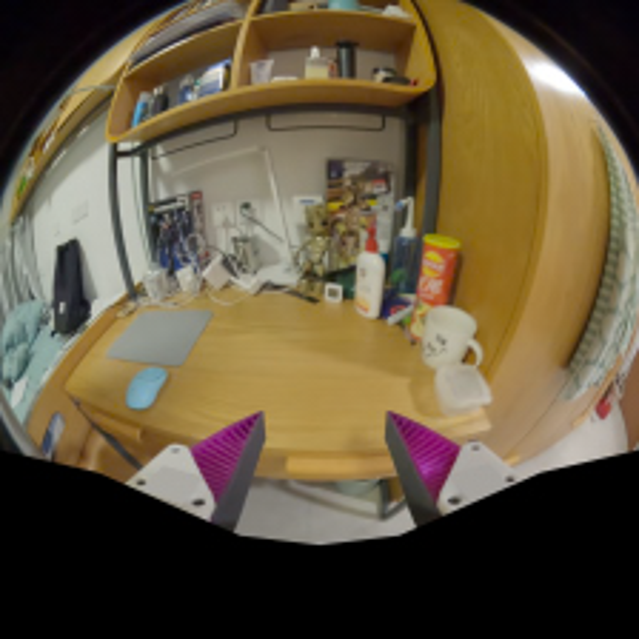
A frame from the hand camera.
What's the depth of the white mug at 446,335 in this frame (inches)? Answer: 14.4
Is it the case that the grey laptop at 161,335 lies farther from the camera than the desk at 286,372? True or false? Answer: true
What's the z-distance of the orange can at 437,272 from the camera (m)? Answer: 0.406
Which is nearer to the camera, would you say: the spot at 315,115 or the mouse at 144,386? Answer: mouse at 144,386
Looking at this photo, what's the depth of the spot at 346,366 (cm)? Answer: 43.7
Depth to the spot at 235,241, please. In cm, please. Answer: 71.2
